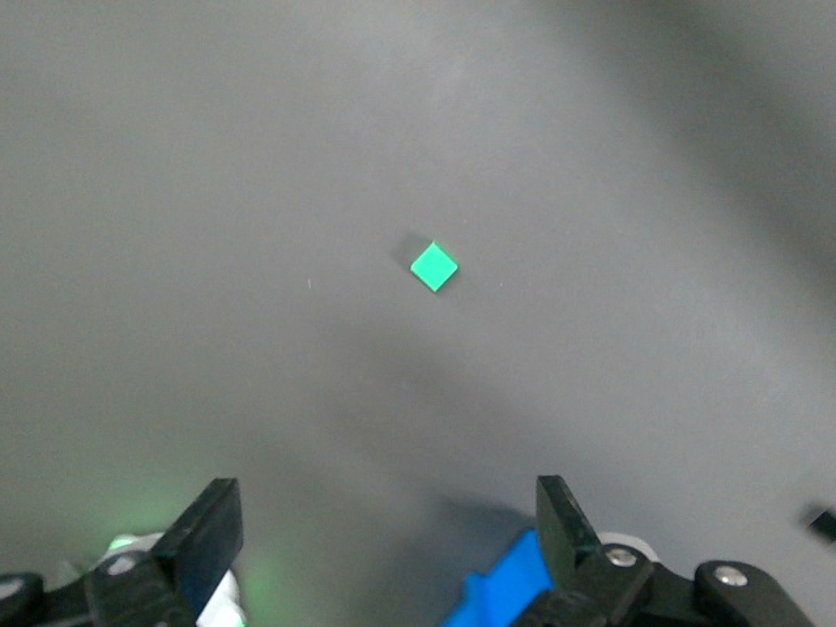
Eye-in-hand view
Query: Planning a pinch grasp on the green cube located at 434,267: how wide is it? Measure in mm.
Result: 39 mm
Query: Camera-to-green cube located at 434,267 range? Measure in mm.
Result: 554 mm
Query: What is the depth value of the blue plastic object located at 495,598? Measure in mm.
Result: 603 mm
